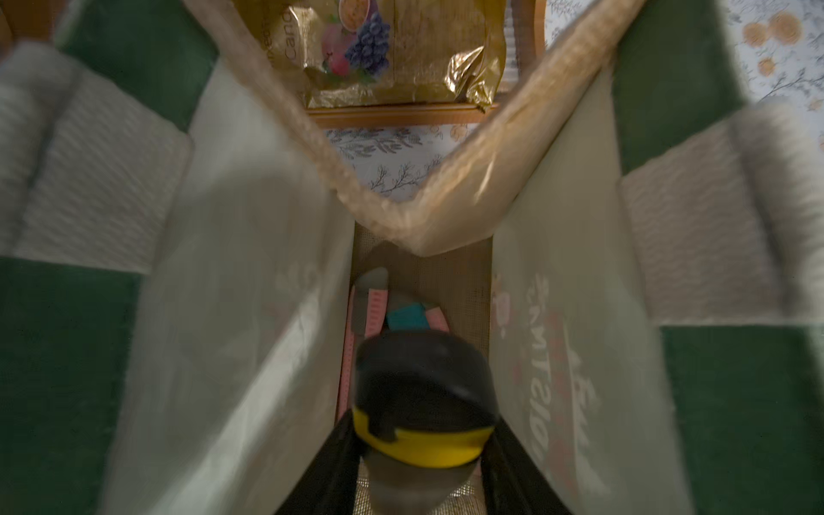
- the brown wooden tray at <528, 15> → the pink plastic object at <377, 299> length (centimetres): 29.4
